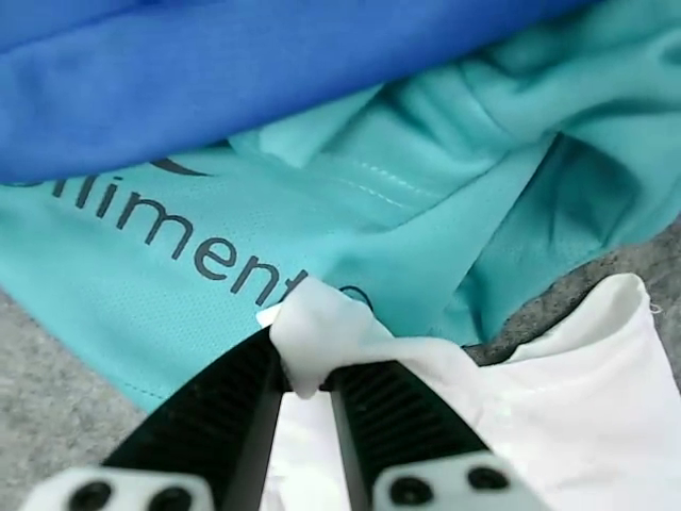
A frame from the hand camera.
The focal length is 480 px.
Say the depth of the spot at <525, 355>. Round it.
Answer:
Close to 0.15 meters.
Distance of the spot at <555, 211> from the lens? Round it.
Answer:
Approximately 0.12 meters.
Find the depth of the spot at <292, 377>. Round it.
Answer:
Its depth is about 0.12 meters.
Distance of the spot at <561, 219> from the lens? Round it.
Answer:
Estimated at 0.12 meters.
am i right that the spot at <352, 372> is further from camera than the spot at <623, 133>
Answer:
yes
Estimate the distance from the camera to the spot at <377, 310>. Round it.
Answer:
The camera is 0.14 meters from the spot at <377, 310>.
